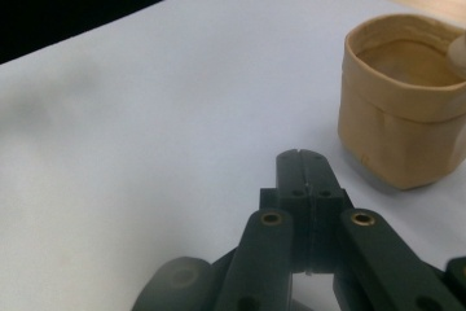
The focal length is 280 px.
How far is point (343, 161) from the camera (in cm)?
20.3
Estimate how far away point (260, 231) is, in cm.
6.6
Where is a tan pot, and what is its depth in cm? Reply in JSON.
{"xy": [410, 108], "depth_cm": 13.5}
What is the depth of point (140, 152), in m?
0.237
